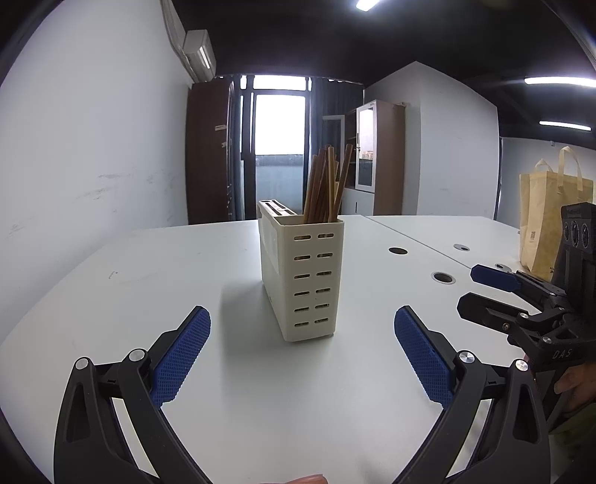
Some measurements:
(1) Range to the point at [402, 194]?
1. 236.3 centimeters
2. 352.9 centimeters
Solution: 1
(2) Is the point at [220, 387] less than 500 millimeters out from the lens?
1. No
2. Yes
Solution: 2
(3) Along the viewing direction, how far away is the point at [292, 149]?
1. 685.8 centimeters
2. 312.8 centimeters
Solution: 2
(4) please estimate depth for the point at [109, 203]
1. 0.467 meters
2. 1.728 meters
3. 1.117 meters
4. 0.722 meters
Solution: 4
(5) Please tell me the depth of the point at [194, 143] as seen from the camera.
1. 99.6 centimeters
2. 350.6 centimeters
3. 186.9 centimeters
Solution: 3
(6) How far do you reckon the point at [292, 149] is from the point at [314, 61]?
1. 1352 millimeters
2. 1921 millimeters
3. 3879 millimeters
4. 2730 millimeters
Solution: 1
